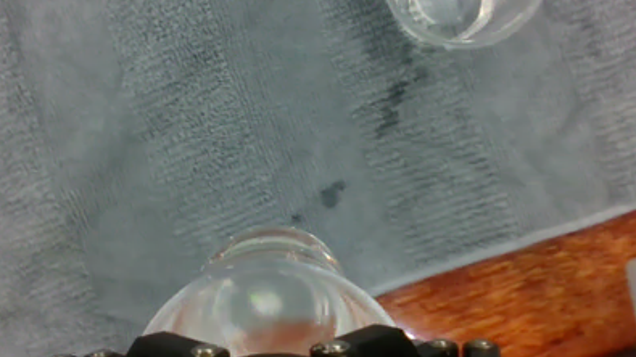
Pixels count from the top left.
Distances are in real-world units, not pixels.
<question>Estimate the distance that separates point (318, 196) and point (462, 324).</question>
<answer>Approximately 11.5 centimeters</answer>
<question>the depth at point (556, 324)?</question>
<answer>Approximately 44.4 centimeters</answer>
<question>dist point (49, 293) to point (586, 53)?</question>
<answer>Approximately 35.0 centimeters</answer>
